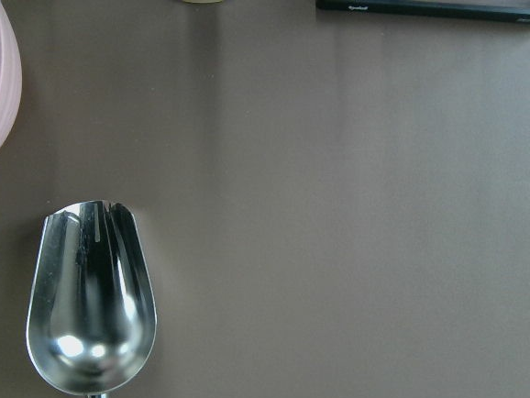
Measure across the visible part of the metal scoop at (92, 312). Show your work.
Real size ~ 15.2 cm
Edges: (80, 394), (110, 203)
Size in the image = sqrt((110 - 80)**2 + (394 - 203)**2) = 193 px
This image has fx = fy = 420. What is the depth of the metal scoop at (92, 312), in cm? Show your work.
Depth = focal length * real size / size in the image = 420 * 15.2 / 193 = 33.1 cm
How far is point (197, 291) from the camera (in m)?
0.371
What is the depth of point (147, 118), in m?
0.365
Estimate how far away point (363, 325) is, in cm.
38.0
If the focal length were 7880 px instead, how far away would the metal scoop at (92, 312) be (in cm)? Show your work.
Depth = focal length * real size / size in the image = 7880 * 15.2 / 193 = 620.6 cm
